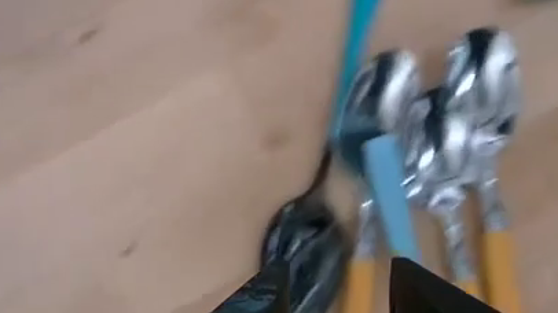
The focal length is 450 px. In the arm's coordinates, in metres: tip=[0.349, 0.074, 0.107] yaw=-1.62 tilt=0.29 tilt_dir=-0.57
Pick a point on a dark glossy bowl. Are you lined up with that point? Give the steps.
Dark glossy bowl: at (304, 250)
Where the gripper would land: (284, 224)
Gap right in the image ≈ 0.010 m
Gap up in the image ≈ -0.012 m
Image right, in the arm's axes = (cos(yaw), sin(yaw)) = (cos(-1.62), sin(-1.62)) = (-0.049, -0.999)
Image up, in the arm's axes = (-sin(yaw), cos(yaw)) = (0.999, -0.049)
Move = gap right × image right + gap up × image up = 0.010 × (-0.049, -0.999) + (-0.012) × (0.999, -0.049) = (-0.012, -0.009) m
Target = tip + move = (0.349, 0.074) + (-0.012, -0.009) = (0.337, 0.065) m
Length of the move = √((-0.012)² + (-0.009)²) = 0.015 m
Lined up (within 0.02 m)? 0.015 < 0.02, so yes
